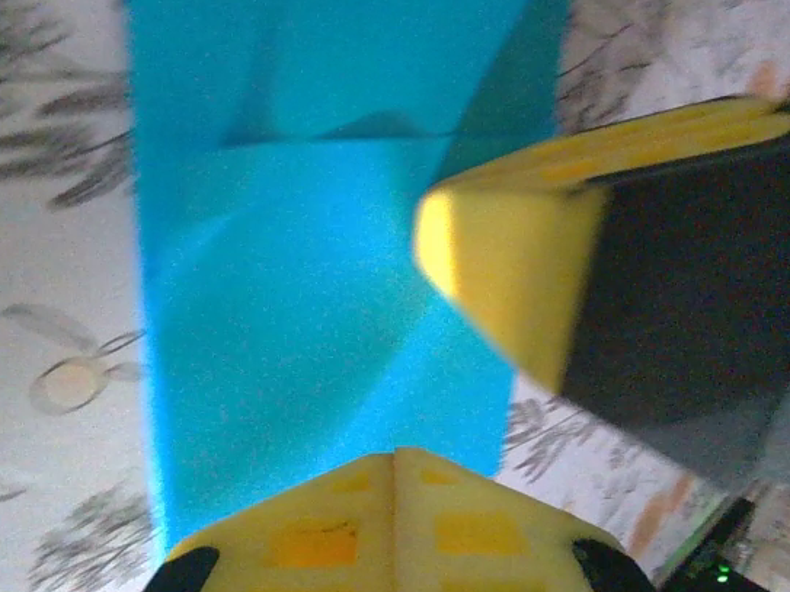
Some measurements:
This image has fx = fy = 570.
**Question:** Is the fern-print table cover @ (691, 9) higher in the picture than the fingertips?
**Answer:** yes

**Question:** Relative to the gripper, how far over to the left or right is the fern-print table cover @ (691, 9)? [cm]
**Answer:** 9.0 centimeters right

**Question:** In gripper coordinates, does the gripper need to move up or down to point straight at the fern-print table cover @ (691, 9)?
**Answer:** up

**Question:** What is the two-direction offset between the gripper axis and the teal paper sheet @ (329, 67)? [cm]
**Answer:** 1.1 centimeters left, then 6.2 centimeters up

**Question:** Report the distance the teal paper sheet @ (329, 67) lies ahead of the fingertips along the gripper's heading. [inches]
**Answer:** 1.1 inches

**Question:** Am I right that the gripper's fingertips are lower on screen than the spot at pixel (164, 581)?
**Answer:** no

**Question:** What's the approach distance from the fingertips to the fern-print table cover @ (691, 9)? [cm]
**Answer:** 11.6 centimeters

